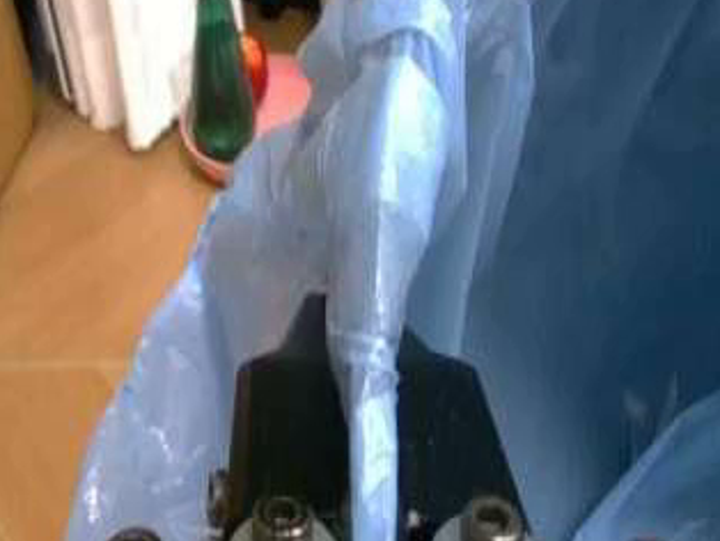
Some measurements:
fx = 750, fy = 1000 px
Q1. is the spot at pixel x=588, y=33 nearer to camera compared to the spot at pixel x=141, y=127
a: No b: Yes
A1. b

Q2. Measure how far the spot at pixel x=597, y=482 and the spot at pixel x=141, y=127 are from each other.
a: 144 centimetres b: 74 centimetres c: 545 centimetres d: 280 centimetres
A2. b

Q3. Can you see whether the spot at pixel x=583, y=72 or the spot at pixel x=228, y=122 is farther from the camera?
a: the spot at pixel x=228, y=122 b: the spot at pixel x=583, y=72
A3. a

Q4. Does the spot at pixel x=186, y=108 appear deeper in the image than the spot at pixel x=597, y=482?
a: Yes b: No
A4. a

